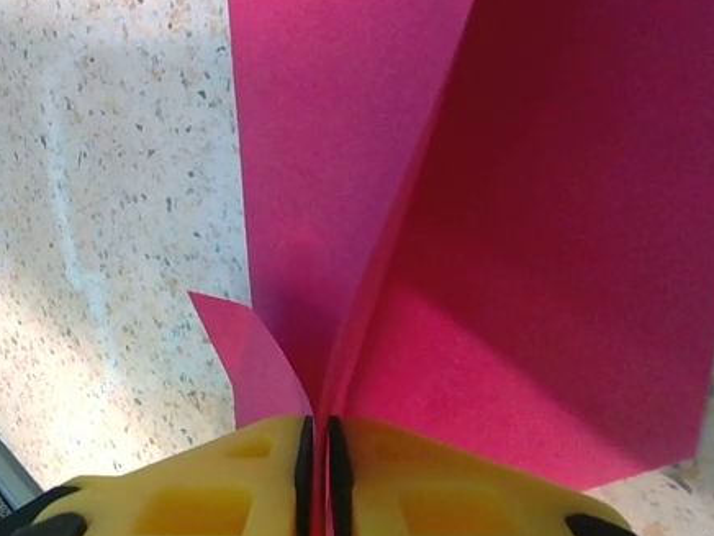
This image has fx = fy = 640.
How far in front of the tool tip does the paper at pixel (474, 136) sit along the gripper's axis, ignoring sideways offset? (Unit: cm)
2.5 centimetres.
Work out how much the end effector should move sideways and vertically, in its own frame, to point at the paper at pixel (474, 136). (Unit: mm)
Right 23 millimetres, up 38 millimetres.
